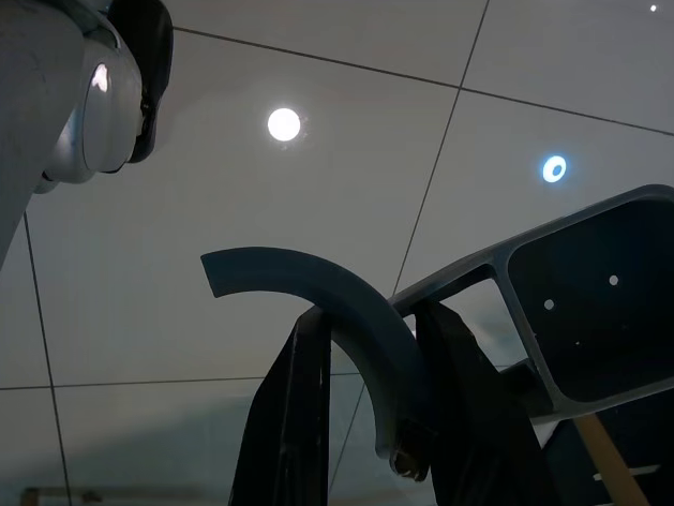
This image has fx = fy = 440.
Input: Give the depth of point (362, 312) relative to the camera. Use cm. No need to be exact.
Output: 9
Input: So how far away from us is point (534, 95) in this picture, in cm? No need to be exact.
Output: 70
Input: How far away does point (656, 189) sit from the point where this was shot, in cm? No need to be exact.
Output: 11
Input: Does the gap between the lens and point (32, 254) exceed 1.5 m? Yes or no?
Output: No
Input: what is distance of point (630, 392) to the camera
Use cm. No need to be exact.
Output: 11
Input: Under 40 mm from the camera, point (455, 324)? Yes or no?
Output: No
